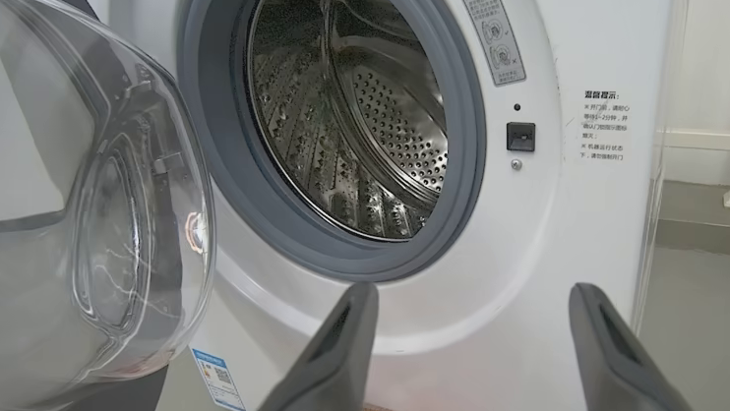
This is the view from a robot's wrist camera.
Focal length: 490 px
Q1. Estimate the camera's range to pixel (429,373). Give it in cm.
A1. 48.2

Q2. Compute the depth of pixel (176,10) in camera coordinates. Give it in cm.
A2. 51.2

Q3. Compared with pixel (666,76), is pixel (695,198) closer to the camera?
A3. No.

